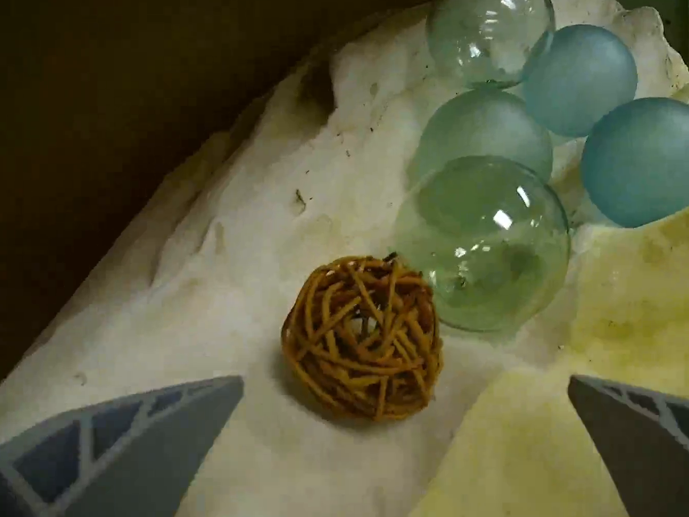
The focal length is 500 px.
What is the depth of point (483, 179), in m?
0.285
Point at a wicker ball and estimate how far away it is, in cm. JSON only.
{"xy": [359, 337], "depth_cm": 21.7}
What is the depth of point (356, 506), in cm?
19.7
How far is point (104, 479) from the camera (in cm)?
6.9
